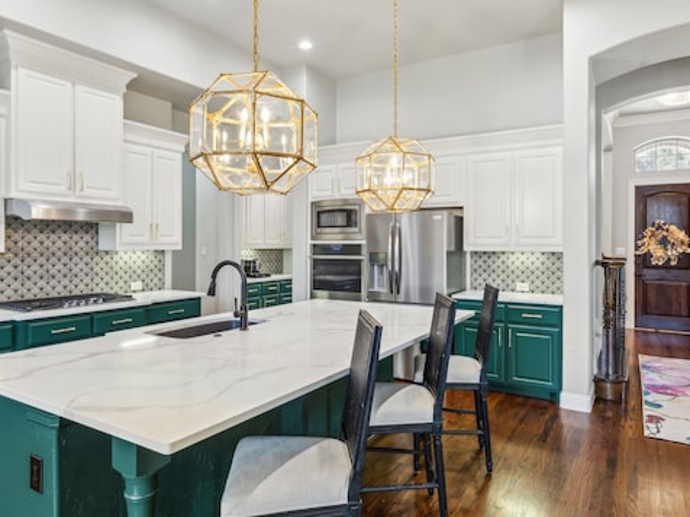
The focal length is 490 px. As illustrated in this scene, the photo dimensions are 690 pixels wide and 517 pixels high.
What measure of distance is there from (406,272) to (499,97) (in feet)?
6.91

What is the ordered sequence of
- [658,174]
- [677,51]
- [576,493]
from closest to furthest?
[576,493], [677,51], [658,174]

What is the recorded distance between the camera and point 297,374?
184 cm

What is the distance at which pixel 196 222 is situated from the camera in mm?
5860

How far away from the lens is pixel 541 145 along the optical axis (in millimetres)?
4549

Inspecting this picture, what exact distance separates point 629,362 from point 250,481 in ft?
18.0

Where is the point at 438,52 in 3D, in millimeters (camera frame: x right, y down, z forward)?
(1020, -2245, 5349)

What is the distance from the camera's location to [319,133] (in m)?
5.93

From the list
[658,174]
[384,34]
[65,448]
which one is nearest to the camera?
[65,448]

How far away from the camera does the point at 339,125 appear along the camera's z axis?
620cm

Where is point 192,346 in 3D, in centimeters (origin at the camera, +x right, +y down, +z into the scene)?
(-71, 41, 231)

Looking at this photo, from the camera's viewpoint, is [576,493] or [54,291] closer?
[576,493]

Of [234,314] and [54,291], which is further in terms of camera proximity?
[54,291]

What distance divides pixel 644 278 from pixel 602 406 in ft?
13.9

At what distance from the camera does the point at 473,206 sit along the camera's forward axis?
489 centimetres

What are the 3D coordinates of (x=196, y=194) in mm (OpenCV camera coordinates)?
(-1766, -760, 5864)

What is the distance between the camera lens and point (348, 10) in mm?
4380

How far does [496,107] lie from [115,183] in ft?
12.5

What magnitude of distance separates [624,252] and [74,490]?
26.2 ft

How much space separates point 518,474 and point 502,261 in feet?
8.56

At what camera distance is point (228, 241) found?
5611 mm

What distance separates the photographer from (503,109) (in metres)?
5.15

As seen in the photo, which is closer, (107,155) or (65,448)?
(65,448)
